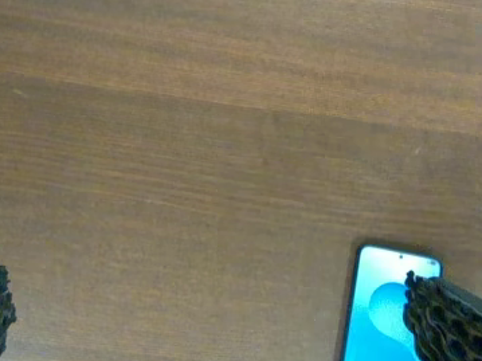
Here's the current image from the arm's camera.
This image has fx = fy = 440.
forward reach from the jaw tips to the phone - 18.7 centimeters
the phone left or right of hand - right
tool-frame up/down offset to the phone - 26.5 centimeters down
